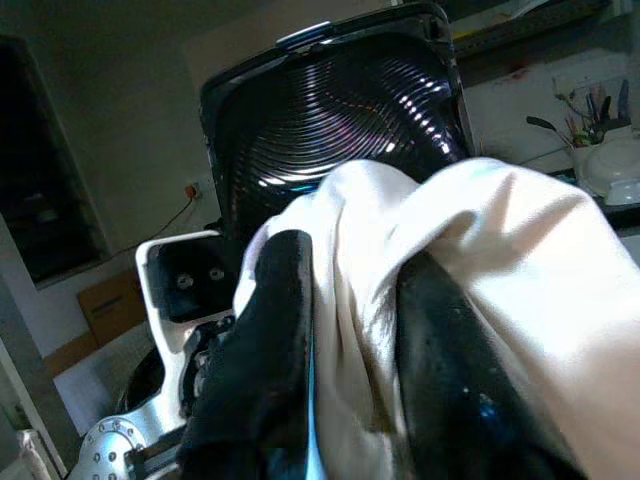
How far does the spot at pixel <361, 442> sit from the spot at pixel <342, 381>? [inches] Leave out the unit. 0.4
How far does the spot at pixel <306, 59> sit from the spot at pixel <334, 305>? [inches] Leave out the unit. 26.5
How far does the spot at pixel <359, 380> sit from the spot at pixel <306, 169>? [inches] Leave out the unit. 26.2
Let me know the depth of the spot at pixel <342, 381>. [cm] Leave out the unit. 7.2
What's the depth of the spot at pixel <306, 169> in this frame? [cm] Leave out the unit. 72.4
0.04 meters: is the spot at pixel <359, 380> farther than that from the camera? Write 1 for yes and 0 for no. 1
